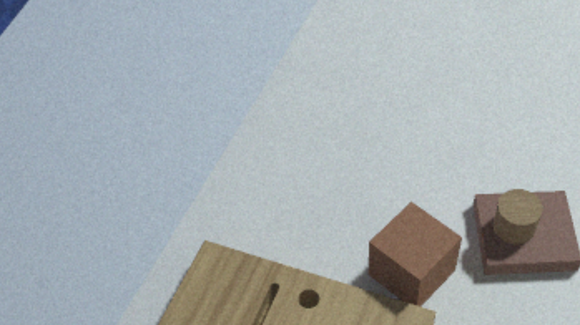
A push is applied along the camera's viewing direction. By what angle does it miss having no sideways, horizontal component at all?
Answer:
38 deg
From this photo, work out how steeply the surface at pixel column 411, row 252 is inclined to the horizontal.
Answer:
0 deg
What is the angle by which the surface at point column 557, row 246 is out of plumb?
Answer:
90 deg
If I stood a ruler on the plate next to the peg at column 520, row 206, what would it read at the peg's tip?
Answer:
2.2 centimetres
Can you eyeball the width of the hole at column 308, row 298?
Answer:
1.3 centimetres
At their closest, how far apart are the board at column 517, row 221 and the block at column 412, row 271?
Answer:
1.8 centimetres
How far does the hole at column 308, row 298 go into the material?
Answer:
1.1 centimetres
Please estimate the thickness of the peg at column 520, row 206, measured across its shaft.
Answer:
2.7 centimetres
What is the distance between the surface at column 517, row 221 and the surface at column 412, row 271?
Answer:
7.6 centimetres
